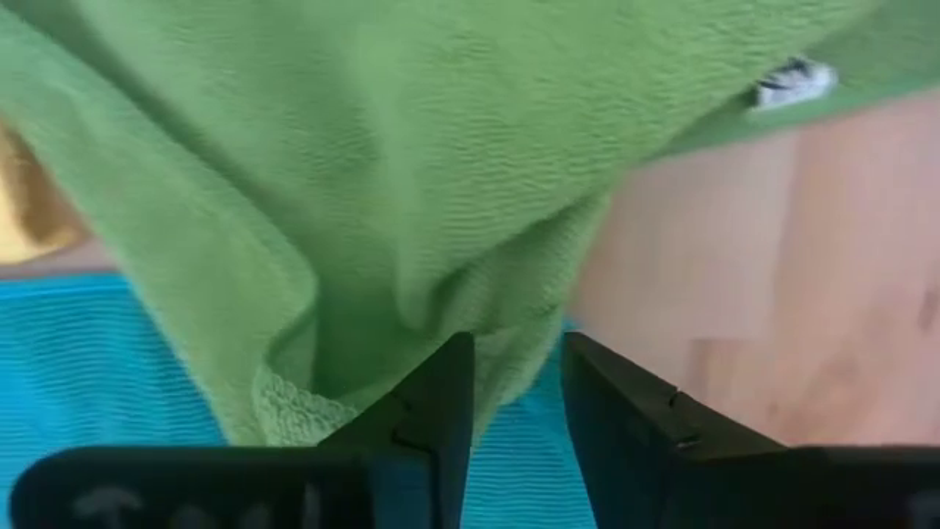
Align with the green towel seen at x=338, y=163: left or right? Answer: I'd say left.
sideways + vertical offset from gripper axis to the cloth seen at x=96, y=387
I need it in centimeters. Answer: 12.0 cm left and 2.4 cm down to line up with the cloth seen at x=96, y=387.
How far in front of the tool tip does the green towel seen at x=338, y=163 sit along the approach axis, ignoring sideways offset? I need it in centimeters. Answer: Roughly 1.9 cm.
Tell me whether the green towel seen at x=338, y=163 is above or below the gripper axis in the wrist view, and how far. I need it in centimeters. Answer: Offset is 3.9 cm up.
Give the along-axis distance from the fingertip plane to the cloth seen at x=96, y=387. I need it in centimeters. Answer: That'd be 1.9 cm.
